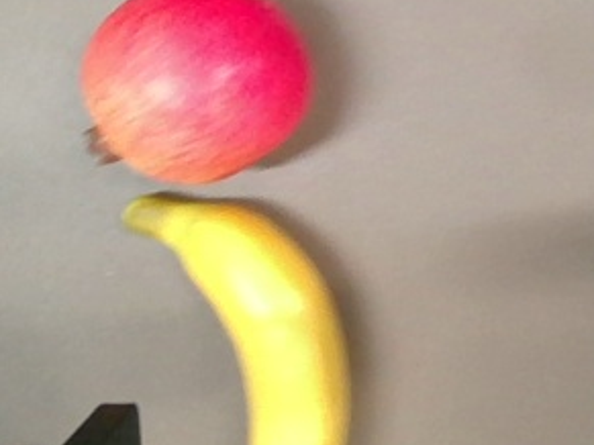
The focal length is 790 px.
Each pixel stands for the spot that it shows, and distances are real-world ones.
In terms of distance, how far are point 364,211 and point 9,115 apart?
0.162 meters

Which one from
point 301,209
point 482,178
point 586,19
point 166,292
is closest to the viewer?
point 586,19

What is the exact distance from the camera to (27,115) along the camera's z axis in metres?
0.362

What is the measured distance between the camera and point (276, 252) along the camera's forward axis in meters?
0.316

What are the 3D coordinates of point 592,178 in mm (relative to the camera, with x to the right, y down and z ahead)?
(118, -17, 302)

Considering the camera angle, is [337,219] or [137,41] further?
[337,219]

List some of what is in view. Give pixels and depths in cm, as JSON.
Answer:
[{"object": "banana", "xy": [278, 411], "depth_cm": 31.8}, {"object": "pinkish-red round fruit", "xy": [199, 76], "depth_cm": 26.6}]

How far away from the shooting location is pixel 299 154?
33.3 centimetres

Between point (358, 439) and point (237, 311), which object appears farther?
point (358, 439)

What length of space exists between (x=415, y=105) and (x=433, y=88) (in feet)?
0.033

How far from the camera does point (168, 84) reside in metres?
0.268

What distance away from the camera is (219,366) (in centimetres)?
36.1

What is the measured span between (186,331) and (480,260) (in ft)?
0.435

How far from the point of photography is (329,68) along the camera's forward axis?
0.323 m

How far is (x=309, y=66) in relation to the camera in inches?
12.79

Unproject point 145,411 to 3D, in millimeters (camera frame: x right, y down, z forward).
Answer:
(-65, 83, 375)

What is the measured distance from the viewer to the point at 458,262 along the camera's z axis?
0.324 metres
